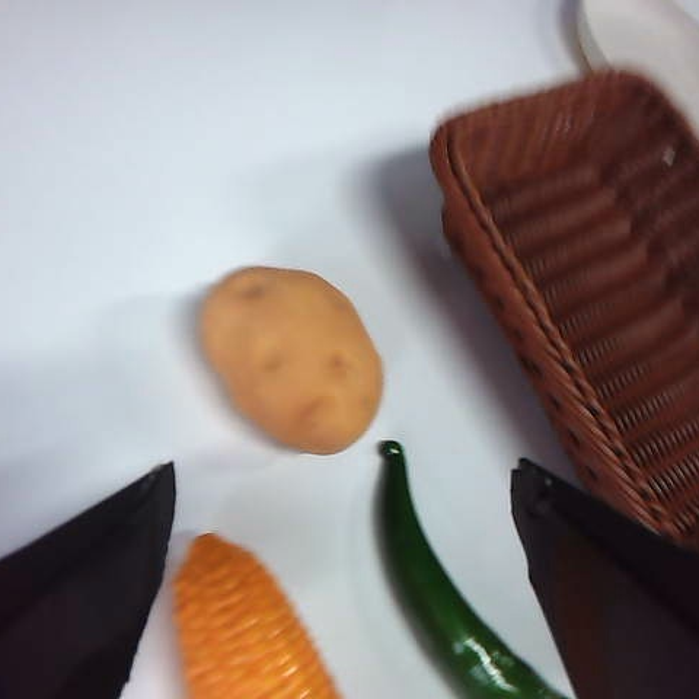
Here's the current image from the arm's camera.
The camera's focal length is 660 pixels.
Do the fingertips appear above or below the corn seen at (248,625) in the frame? Above.
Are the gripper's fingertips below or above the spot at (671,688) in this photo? Above.
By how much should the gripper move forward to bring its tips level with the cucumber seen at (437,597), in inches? Roughly 4.6 in.
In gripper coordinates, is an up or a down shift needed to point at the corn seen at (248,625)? Down.
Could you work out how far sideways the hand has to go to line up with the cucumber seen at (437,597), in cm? Right 3.9 cm.
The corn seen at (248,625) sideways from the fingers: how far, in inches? Left 1.3 in.
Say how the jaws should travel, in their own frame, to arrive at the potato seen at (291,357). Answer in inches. Left 0.8 in, down 0.9 in, forward 5.1 in.
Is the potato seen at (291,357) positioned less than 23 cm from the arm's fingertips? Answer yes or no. Yes.
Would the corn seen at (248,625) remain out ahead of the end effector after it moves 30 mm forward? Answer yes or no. Yes.
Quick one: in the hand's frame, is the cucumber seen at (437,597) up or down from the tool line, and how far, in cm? Down 12.8 cm.
